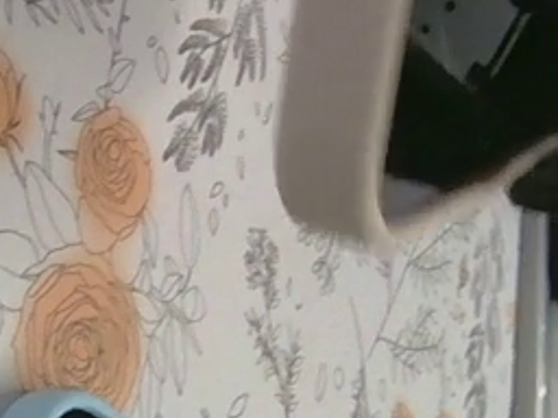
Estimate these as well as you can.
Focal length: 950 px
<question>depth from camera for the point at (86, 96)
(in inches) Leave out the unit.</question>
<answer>8.0</answer>
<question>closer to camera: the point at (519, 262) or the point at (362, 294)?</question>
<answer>point at (362, 294)</answer>
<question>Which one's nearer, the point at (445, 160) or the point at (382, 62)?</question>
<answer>point at (382, 62)</answer>
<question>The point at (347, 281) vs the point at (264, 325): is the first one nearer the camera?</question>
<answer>no</answer>
